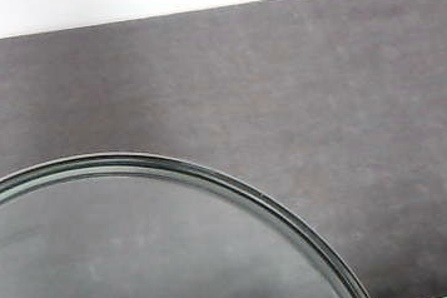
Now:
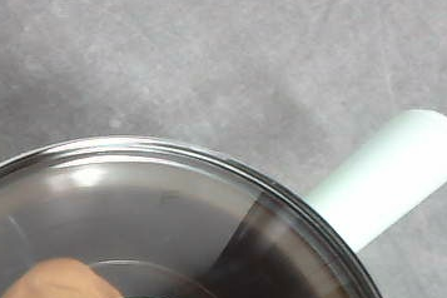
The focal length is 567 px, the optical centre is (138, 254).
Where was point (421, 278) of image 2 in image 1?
out of view
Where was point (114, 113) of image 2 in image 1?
out of view
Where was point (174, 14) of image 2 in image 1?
out of view
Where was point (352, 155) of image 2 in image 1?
out of view
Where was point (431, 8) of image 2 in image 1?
out of view
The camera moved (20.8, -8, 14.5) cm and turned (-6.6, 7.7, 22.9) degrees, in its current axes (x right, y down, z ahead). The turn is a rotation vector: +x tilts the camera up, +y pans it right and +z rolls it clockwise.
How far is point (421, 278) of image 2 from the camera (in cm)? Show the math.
Same point in image 1: out of view, so can't triangulate
Depth by eye: about 32.6 cm
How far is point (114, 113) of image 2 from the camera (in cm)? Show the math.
Same point in image 1: out of view, so can't triangulate
Depth by eye: about 34.1 cm
